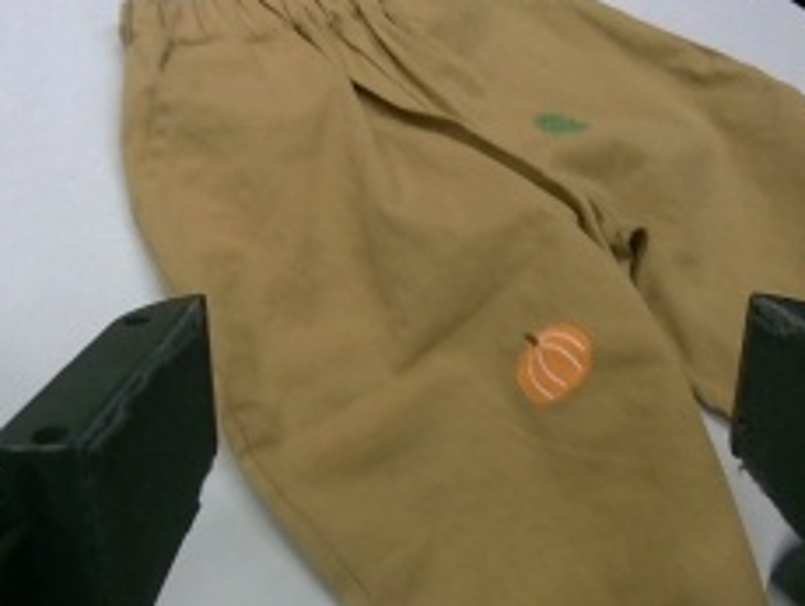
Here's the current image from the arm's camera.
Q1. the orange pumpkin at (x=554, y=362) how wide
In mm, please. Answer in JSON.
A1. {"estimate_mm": 24}

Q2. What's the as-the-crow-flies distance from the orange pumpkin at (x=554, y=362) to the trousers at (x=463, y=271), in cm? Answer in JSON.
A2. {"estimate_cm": 4.7}

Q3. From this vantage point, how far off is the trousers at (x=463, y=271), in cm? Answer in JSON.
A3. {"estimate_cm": 27.9}

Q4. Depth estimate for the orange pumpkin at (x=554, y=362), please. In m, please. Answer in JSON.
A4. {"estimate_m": 0.264}

